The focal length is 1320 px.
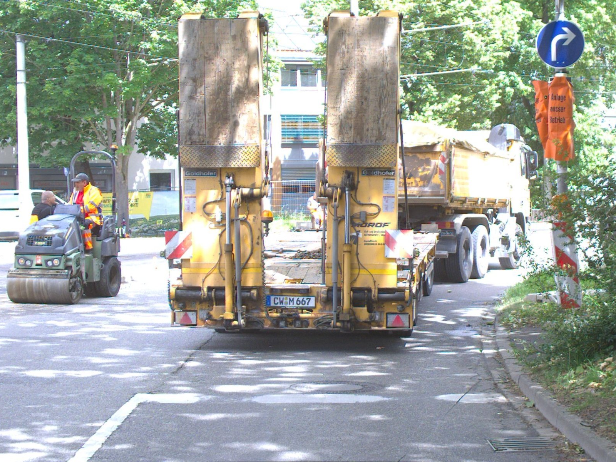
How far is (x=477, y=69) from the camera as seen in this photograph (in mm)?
55091

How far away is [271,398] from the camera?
1067 centimetres

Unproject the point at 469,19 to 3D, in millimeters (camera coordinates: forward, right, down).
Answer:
(54656, 6688, -8736)

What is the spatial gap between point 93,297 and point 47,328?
401 centimetres

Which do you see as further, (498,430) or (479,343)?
(479,343)

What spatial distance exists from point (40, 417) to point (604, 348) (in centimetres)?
441

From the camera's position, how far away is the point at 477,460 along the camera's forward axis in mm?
8167

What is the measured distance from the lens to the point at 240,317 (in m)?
13.3

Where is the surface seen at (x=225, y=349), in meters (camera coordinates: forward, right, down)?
(14.15, -0.88, 1.26)

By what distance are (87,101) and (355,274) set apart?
110 ft

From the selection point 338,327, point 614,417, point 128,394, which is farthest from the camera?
point 338,327

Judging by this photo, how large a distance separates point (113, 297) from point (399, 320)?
896cm

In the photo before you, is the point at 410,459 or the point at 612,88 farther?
the point at 612,88

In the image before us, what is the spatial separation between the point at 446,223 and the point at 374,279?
1146 centimetres

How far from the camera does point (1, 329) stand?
52.9 ft

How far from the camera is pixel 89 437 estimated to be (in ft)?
29.3

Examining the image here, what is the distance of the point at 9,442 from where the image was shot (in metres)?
8.63

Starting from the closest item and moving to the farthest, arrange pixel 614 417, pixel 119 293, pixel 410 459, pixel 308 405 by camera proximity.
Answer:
pixel 410 459, pixel 614 417, pixel 308 405, pixel 119 293

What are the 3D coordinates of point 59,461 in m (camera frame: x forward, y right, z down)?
(8.04, -1.51, 1.40)

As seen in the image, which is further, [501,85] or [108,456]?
[501,85]

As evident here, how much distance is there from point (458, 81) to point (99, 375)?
45.1m

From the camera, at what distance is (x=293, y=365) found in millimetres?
12963

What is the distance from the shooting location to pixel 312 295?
13.3 metres
